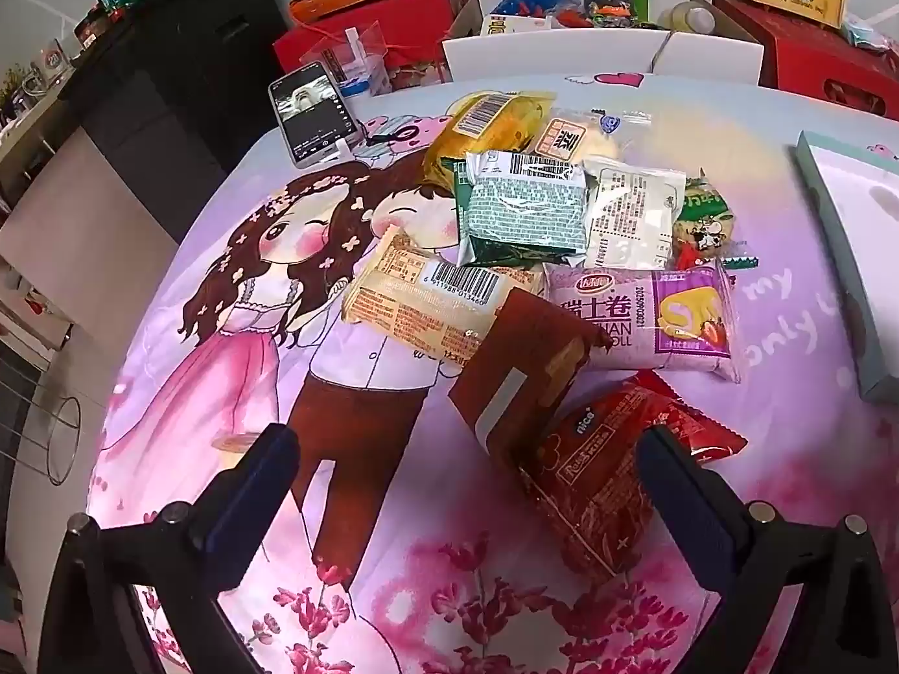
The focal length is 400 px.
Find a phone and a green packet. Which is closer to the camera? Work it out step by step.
Phone: at (306, 100), depth ≈ 38.2 cm
Green packet: at (518, 211), depth ≈ 19.6 cm
Depths: 19.6 < 38.2
Answer: green packet
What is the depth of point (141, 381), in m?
0.257
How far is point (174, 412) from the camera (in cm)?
23.2
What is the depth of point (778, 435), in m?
0.147
